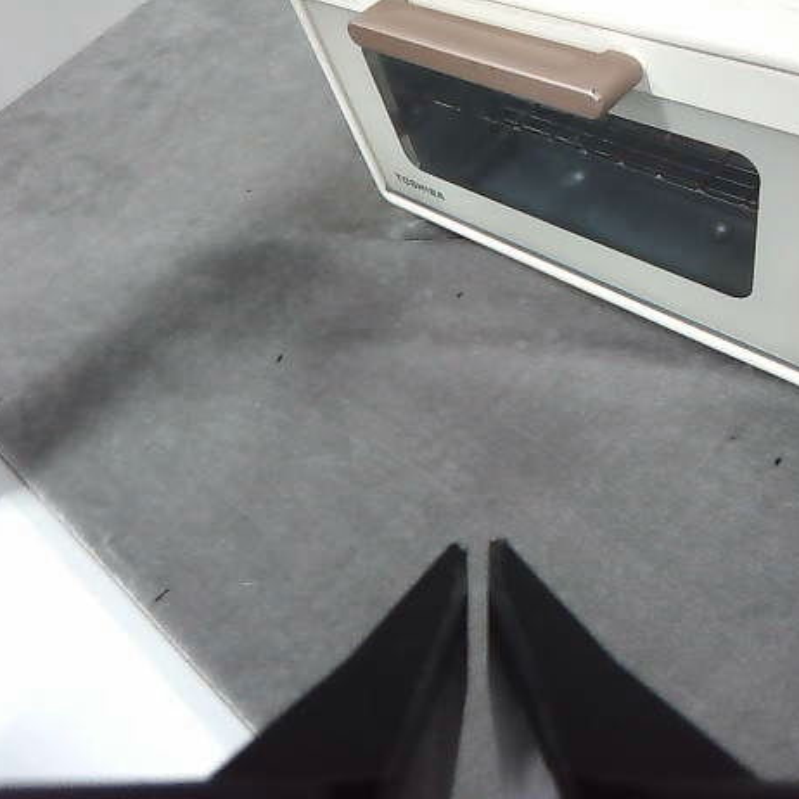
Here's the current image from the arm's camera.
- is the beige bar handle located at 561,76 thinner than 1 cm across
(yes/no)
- no
